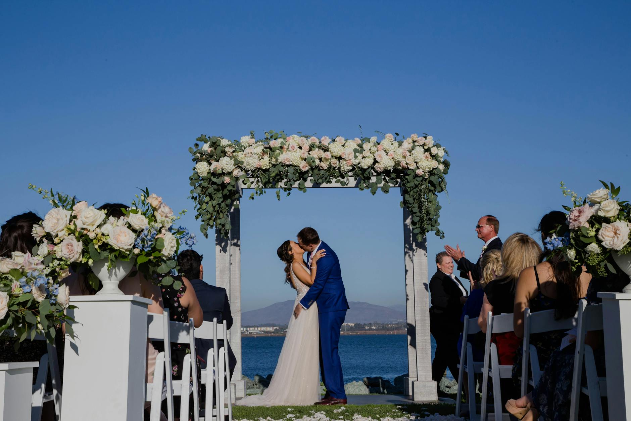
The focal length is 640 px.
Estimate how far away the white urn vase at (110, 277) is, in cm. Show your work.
Edges: (91, 267), (132, 267)
True size ≈ 20.4 cm
Apparent size = 132 - 91 = 41 px
Depth = focal length * true size / apparent size = 640 * 20.4 / 41 = 318.4 cm
